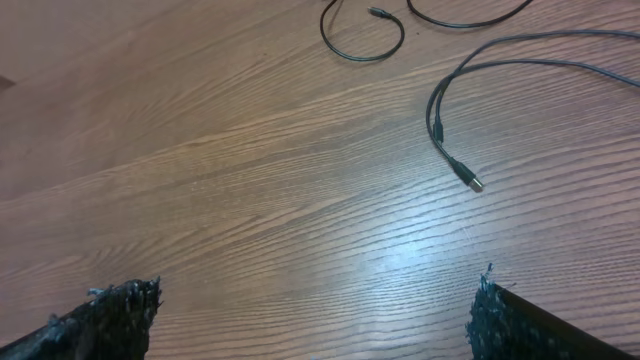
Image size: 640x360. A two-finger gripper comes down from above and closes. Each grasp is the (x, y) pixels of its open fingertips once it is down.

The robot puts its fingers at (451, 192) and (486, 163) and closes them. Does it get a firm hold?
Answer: Yes

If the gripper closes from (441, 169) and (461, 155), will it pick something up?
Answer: Yes

